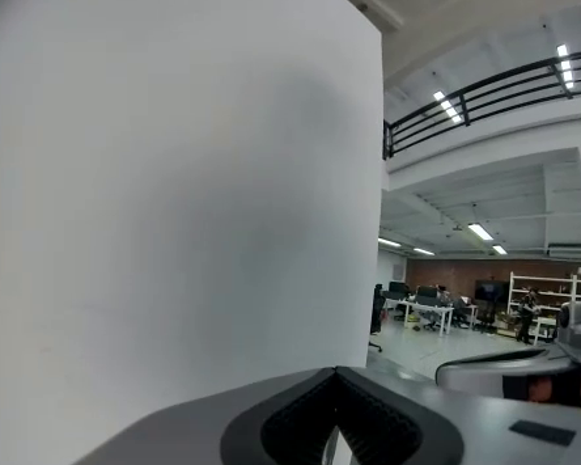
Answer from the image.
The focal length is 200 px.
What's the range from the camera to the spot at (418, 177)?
2157 mm.
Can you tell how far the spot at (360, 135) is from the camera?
445 mm.
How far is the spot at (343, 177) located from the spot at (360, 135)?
136 mm.
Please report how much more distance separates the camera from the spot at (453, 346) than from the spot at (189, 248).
2626 mm.
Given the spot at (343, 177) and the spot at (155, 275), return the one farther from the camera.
The spot at (343, 177).
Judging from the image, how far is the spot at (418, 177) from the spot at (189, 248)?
2643 mm.
